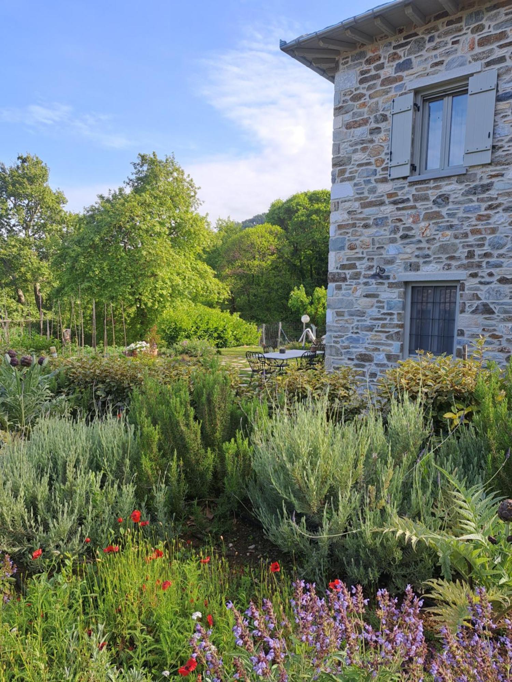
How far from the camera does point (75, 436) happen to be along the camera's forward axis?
10.4ft

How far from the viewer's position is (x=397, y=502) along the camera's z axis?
7.57ft

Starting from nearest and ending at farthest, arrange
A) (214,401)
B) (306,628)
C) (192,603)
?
(306,628) → (192,603) → (214,401)

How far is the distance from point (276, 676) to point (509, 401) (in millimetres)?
2884

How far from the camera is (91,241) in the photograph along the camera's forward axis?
17.0 metres

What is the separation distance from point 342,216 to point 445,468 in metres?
5.39

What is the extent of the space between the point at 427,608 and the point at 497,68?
6.49 m

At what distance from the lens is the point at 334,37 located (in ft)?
22.0

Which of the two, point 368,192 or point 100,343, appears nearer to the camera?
point 368,192

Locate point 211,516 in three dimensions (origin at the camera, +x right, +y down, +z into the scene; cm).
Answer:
(-30, 118, 306)

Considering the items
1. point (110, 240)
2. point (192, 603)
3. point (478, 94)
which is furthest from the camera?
point (110, 240)

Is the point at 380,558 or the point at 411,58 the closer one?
the point at 380,558

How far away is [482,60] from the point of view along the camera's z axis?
19.4 feet

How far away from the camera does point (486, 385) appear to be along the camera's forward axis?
331cm

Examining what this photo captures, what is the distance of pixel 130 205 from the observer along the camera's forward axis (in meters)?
16.8

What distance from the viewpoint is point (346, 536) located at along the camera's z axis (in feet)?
7.70

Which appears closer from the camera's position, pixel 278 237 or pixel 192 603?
pixel 192 603

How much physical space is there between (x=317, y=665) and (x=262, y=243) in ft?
96.2

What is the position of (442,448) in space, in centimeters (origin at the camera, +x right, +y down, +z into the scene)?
(122, 70, 299)

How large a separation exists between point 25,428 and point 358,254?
5.17m

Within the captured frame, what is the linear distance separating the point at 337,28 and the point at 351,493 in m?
6.57

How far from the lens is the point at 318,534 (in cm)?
231

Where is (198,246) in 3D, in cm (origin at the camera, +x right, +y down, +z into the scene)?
(-250, -412, 1986)
